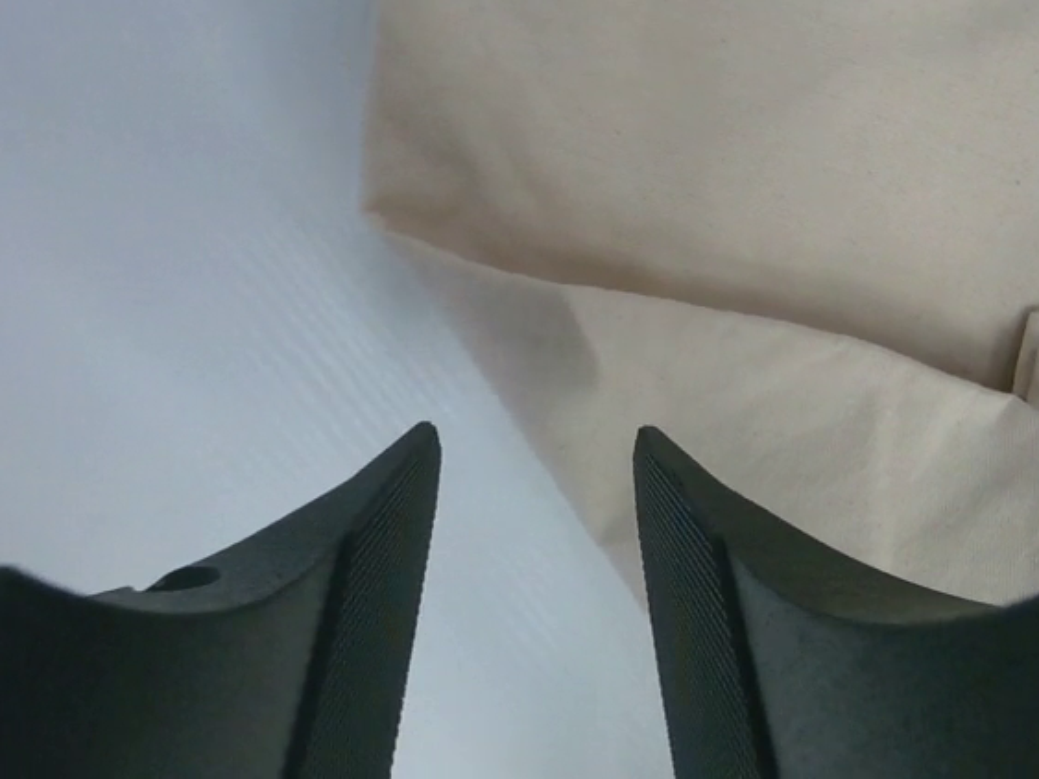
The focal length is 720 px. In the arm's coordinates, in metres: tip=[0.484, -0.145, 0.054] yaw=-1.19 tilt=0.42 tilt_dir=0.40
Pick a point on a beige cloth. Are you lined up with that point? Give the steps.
Beige cloth: at (829, 113)
Spot straight below the gripper: (537, 357)
Gap right in the image ≈ 0.063 m
Gap up in the image ≈ 0.061 m
Image right, in the arm's axes = (cos(yaw), sin(yaw)) = (cos(-1.19), sin(-1.19)) = (0.372, -0.928)
Image up, in the arm's axes = (-sin(yaw), cos(yaw)) = (0.928, 0.372)
Move = gap right × image right + gap up × image up = 0.063 × (0.372, -0.928) + 0.061 × (0.928, 0.372) = (0.080, -0.036) m
Target = tip + move = (0.484, -0.145) + (0.080, -0.036) = (0.564, -0.181) m
Length of the move = √(0.080² + (-0.036)²) = 0.088 m
Lined up (within 0.02 m)? 0.088 ≥ 0.02, so no
